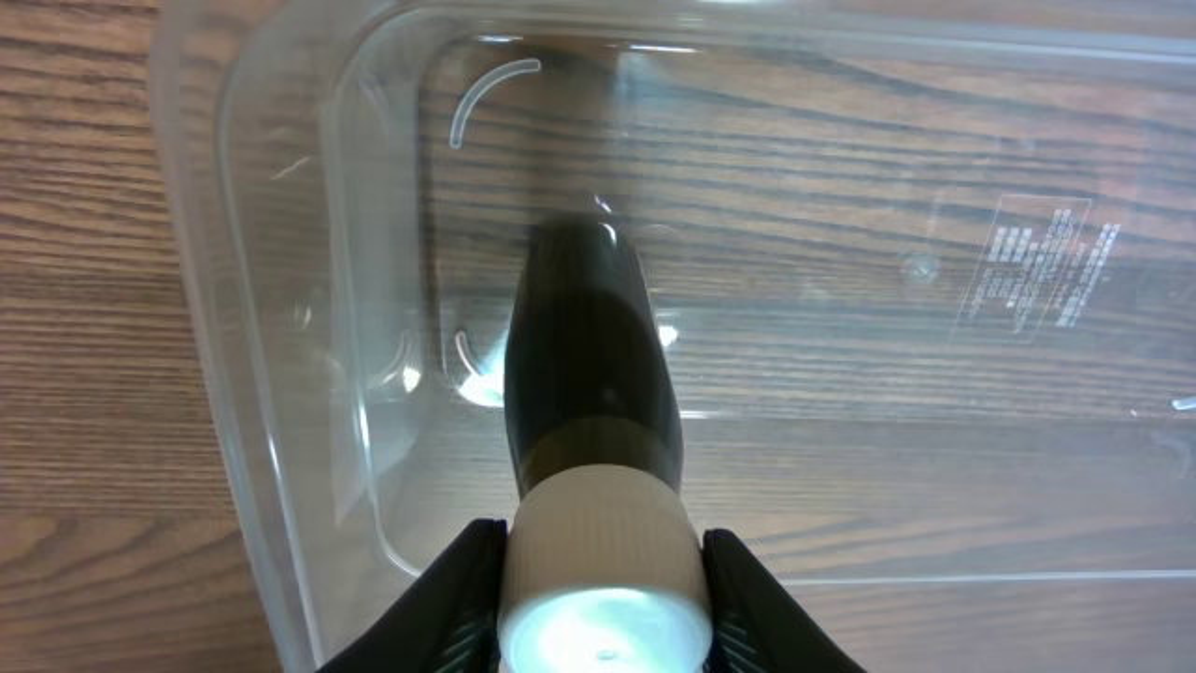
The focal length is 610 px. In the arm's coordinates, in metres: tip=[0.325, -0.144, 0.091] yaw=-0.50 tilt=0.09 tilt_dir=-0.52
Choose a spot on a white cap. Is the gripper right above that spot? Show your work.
White cap: at (604, 614)
Spot straight below the gripper: (594, 553)
Gap right in the picture ~ 0.000 m
Gap up in the picture ~ 0.009 m (as if seen from straight overhead; perspective puts the point's pixel below the landing spot)
Picture right, in the arm's axes = (cos(yaw), sin(yaw)) = (cos(-0.50), sin(-0.50)) = (0.878, -0.479)
Picture up, in the arm's axes = (-sin(yaw), cos(yaw)) = (0.479, 0.878)
Move = gap right * picture right + gap up * picture up = 0.000 * (0.878, -0.479) + 0.009 * (0.479, 0.878) = (0.004, 0.008) m
Target = tip + move = (0.325, -0.144) + (0.004, 0.008) = (0.329, -0.136) m
Length of the move = sqrt(0.004**2 + 0.008**2) = 0.009 m
Lined up (within 0.02 m)? 0.009 < 0.02, so yes
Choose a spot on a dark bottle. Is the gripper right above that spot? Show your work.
Dark bottle: at (587, 386)
Spot straight below the gripper: (594, 553)
Gap right in the picture ~ 0.001 m
Gap up in the picture ~ 0.017 m
Picture right, in the arm's axes = (cos(yaw), sin(yaw)) = (cos(-0.50), sin(-0.50)) = (0.878, -0.479)
Picture up, in the arm's axes = (-sin(yaw), cos(yaw)) = (0.479, 0.878)
Move = gap right * picture right + gap up * picture up = 0.001 * (0.878, -0.479) + 0.017 * (0.479, 0.878) = (0.009, 0.014) m
Target = tip + move = (0.325, -0.144) + (0.009, 0.014) = (0.334, -0.130) m
Length of the move = sqrt(0.009**2 + 0.014**2) = 0.017 m
Lined up (within 0.02 m)? 0.017 < 0.02, so yes
